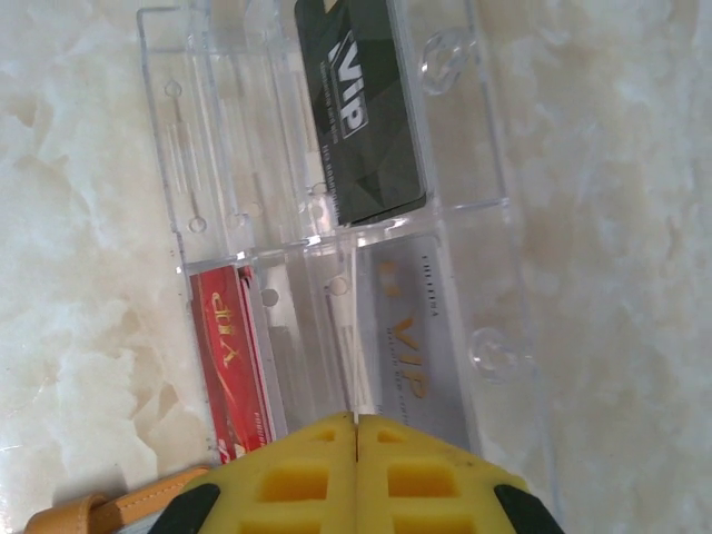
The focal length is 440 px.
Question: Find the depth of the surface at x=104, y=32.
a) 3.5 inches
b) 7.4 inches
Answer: b)

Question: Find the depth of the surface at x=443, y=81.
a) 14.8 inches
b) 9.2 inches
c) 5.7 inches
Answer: b)

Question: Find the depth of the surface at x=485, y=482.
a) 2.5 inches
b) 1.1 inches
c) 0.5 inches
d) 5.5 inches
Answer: a)

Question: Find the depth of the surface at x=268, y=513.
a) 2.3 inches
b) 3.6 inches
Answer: a)

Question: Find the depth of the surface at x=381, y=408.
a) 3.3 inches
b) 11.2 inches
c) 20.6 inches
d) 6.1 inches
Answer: d)

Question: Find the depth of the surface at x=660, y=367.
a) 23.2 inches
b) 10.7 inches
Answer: b)

